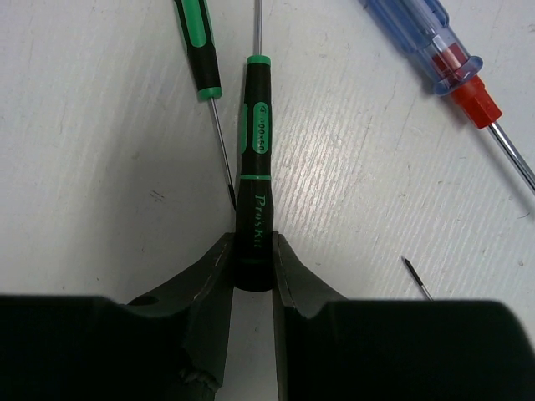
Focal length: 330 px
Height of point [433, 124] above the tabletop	0 millimetres.
